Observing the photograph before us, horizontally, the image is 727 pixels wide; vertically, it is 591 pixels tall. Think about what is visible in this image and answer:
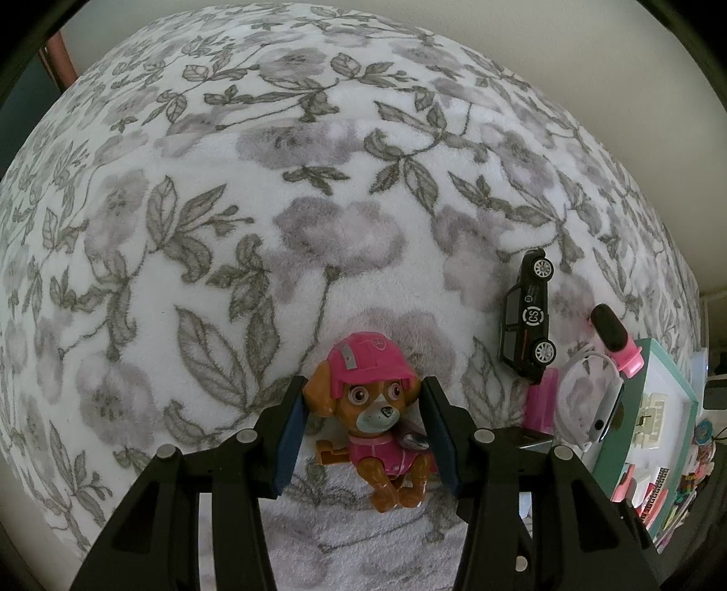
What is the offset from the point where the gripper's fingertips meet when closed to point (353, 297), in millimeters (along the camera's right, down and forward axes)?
(-4, -42, 6)

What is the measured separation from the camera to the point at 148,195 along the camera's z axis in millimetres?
129

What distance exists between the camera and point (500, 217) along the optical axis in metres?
0.159

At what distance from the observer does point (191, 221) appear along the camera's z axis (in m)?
0.130

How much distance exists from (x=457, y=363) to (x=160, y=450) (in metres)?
0.137

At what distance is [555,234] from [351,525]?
231 millimetres

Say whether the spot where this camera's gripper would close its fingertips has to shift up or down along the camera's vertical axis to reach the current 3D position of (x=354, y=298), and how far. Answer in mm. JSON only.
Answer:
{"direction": "up", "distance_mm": 42}

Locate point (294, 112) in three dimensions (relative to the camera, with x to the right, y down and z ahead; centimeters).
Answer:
(-4.7, -13.9, 15.4)

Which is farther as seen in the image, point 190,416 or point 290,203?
point 290,203

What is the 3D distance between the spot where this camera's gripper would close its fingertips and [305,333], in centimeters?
3.7

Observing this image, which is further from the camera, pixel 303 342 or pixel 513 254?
pixel 513 254

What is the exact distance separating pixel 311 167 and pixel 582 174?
261 millimetres

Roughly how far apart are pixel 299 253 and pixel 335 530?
0.484 feet

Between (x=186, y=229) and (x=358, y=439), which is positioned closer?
(x=358, y=439)

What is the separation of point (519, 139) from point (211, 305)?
26.2 centimetres

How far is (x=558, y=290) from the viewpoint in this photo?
0.516 feet

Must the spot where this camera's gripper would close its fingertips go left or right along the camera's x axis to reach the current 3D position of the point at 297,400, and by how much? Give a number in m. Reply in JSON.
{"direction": "left", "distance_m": 0.024}

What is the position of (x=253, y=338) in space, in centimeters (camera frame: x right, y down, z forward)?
(-5.2, 1.2, 12.7)

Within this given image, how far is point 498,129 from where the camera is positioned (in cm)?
17.7

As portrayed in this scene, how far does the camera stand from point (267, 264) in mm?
134

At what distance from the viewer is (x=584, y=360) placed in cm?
15.2

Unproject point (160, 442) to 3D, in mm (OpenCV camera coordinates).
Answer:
(-108, 69, 108)

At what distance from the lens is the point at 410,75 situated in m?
0.178

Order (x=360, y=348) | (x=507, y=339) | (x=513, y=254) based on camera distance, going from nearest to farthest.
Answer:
(x=360, y=348) → (x=507, y=339) → (x=513, y=254)

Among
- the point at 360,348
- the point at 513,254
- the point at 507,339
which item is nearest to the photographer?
the point at 360,348

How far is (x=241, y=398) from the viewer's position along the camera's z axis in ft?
0.396

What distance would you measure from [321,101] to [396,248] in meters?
0.129
